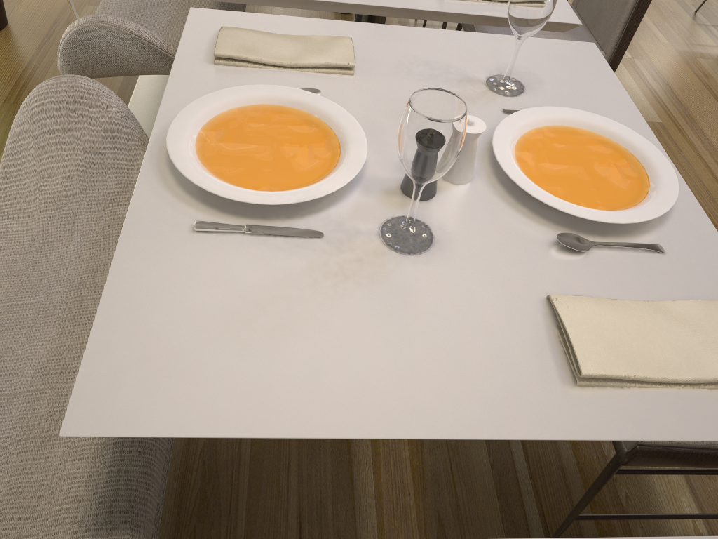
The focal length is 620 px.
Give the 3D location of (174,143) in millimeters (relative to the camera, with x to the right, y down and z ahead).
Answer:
(-288, -155, 967)

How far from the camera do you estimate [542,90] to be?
1.28 m

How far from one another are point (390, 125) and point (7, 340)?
766 millimetres

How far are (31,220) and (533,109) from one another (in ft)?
3.33

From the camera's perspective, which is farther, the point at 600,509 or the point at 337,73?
the point at 600,509

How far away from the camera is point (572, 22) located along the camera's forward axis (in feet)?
5.05

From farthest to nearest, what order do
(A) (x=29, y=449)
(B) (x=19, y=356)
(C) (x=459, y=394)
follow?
(B) (x=19, y=356), (A) (x=29, y=449), (C) (x=459, y=394)

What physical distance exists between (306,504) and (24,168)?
36.8 inches

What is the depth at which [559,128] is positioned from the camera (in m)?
1.15

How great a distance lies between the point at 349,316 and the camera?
81cm

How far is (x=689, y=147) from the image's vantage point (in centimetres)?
262

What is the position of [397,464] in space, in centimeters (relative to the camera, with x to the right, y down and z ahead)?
(9, 53, 148)

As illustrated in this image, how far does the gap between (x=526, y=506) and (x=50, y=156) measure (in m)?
1.30

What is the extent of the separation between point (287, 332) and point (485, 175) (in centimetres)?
47

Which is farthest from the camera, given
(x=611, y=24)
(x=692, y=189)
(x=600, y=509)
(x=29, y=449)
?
(x=692, y=189)

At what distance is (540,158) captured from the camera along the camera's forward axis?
1079 millimetres

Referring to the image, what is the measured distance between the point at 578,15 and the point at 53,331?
209cm

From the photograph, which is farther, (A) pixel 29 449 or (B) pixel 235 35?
(B) pixel 235 35

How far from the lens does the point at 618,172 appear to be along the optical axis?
1076mm

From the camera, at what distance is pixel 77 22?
144 cm

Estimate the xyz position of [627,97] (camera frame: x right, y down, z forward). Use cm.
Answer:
(56, -30, 130)

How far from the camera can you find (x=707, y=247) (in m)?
0.99

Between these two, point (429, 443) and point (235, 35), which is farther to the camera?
point (429, 443)
